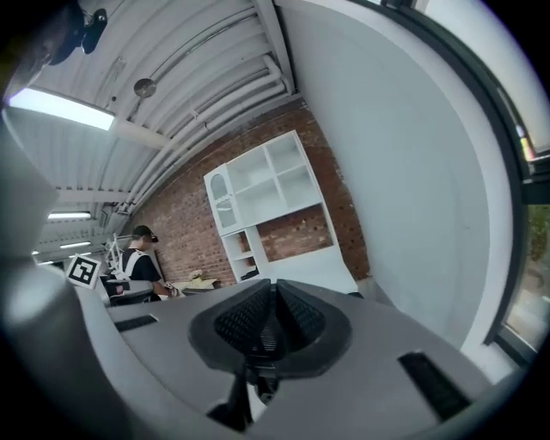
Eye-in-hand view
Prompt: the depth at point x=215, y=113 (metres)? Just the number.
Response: 1.085

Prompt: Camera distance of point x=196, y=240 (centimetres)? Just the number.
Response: 168.8

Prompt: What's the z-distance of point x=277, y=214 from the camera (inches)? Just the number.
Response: 41.0

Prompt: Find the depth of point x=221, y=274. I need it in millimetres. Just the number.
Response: 1605

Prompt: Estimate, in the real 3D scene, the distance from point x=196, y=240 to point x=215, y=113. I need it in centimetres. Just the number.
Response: 162.9

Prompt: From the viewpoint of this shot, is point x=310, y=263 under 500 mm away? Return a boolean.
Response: false

